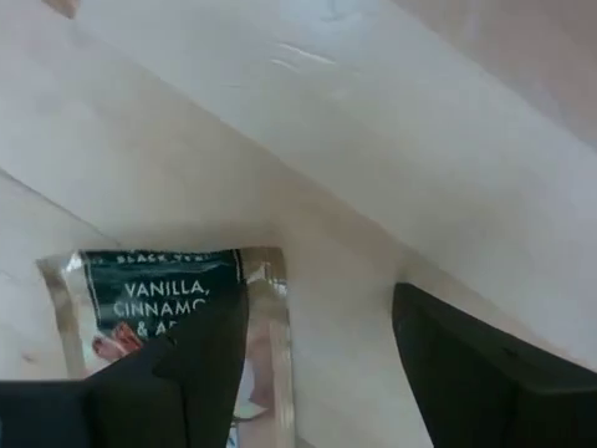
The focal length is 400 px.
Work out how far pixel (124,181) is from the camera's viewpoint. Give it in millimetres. 95 mm
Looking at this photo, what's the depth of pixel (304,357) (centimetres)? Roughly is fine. 11 cm
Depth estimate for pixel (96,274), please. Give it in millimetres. 100 mm
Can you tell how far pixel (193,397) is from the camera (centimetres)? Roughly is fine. 6 cm
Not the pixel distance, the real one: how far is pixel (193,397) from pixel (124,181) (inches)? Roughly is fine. 2 in
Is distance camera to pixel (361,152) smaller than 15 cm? yes
